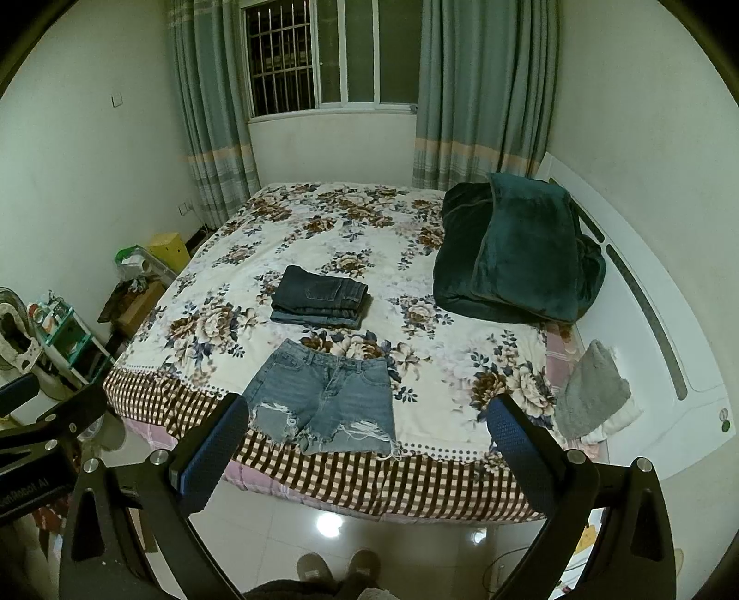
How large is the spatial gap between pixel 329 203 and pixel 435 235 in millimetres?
710

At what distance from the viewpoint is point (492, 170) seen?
170.5cm

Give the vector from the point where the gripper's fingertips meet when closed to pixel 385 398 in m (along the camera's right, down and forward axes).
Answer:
(0.054, 0.226, 0.703)

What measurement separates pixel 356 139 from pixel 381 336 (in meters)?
1.604

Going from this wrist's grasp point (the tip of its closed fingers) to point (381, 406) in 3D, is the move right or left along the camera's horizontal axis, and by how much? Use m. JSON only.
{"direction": "right", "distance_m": 0.042}

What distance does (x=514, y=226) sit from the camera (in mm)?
950

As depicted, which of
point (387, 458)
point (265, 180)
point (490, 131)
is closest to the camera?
point (387, 458)

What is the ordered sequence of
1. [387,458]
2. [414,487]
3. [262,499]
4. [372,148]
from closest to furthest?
[414,487]
[387,458]
[262,499]
[372,148]

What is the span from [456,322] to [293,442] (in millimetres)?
713

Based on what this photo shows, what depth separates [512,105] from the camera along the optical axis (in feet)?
4.321

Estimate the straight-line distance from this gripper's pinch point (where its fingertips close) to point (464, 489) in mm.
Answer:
710

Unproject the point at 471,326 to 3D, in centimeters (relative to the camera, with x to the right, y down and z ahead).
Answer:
(39.6, 5.5, 102.8)

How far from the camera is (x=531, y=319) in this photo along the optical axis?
1.022 metres

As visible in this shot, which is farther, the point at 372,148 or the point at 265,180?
the point at 265,180

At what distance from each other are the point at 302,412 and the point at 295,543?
66.7 centimetres

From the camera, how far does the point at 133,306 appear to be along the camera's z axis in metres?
1.478

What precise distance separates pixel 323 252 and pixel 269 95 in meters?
1.786

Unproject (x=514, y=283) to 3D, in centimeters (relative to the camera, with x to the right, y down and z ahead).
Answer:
(52.0, -10.0, 90.5)

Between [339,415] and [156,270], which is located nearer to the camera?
[339,415]

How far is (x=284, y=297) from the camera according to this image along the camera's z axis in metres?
1.026

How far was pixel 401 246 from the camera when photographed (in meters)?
1.329

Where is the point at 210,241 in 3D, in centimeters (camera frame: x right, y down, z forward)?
(-95.1, -42.7, 149.8)

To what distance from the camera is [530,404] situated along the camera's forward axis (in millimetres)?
795

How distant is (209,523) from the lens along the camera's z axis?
33.58 inches

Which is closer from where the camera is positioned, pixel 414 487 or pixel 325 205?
pixel 414 487

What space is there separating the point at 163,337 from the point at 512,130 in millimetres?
2322

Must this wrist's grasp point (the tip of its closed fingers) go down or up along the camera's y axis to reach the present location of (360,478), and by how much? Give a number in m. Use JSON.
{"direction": "down", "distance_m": 0.409}
